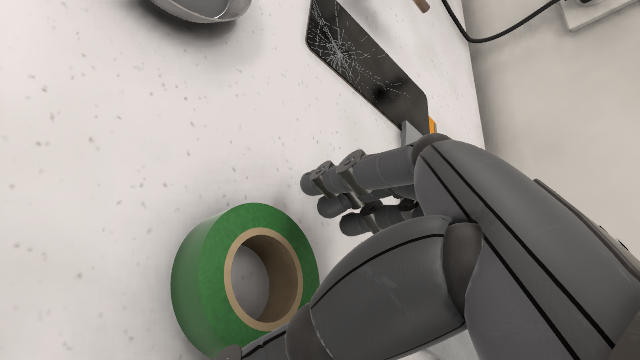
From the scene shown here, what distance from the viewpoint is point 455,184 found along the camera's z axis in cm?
9.2

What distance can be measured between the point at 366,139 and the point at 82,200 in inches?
7.69

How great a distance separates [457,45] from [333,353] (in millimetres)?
546

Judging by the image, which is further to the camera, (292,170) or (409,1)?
(409,1)

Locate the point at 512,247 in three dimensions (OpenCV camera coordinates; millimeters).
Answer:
(33, 12, 69)

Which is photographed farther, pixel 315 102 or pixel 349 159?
pixel 315 102

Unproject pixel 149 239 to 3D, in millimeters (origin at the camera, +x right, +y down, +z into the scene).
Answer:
(-64, 22, 151)

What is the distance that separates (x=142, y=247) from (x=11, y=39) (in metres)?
0.08

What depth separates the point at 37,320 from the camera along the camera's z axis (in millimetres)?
119

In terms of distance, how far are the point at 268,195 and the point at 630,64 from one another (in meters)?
0.46

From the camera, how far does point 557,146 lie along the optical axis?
18.25 inches

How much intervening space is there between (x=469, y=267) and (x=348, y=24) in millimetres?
284

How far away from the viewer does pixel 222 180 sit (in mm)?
185

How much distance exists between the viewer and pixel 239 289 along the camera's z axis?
0.569 feet

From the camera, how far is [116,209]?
0.15 m

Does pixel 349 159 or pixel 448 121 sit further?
pixel 448 121

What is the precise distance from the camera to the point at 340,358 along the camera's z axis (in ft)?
0.28

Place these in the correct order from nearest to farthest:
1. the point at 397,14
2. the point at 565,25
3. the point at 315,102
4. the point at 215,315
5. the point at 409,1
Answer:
the point at 215,315
the point at 315,102
the point at 397,14
the point at 409,1
the point at 565,25

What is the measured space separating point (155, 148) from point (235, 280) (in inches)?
2.53

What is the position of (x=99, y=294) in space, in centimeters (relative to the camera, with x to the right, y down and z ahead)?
(-7.2, 3.8, 13.3)

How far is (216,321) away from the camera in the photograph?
0.14 meters

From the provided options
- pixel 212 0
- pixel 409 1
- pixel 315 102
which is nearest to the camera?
pixel 212 0

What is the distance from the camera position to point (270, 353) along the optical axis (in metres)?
0.10
